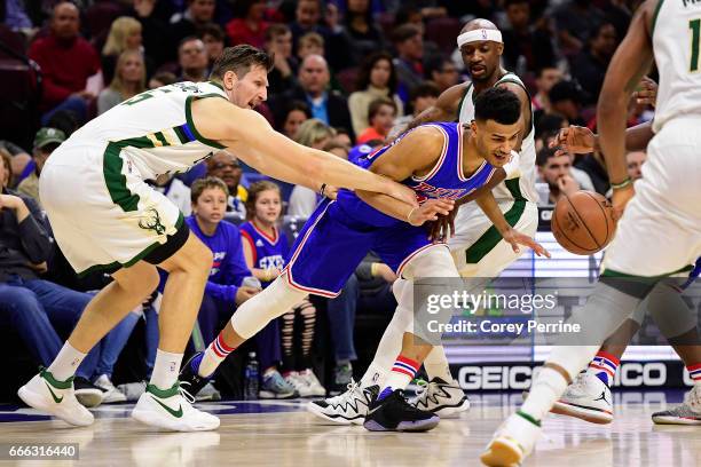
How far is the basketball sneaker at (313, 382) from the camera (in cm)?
1576.6
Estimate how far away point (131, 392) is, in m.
14.992
